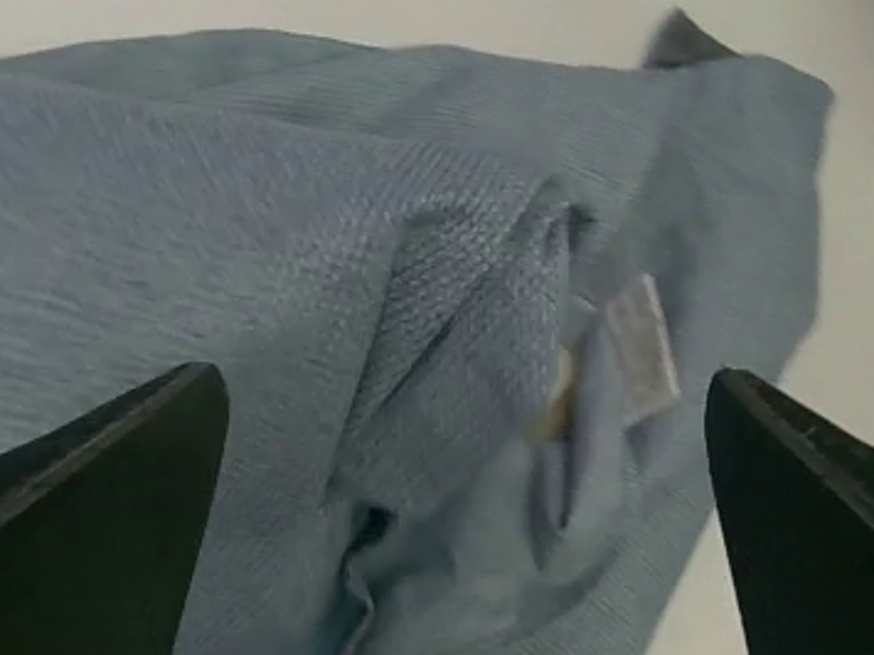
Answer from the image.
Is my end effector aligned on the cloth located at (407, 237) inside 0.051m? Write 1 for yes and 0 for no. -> 0
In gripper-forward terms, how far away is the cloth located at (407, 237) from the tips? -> 4.4in
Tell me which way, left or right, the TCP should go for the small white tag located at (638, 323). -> right
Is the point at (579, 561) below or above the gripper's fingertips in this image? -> below
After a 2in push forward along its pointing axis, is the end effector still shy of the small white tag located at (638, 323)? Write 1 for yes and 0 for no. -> 1
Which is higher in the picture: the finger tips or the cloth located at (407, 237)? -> the cloth located at (407, 237)
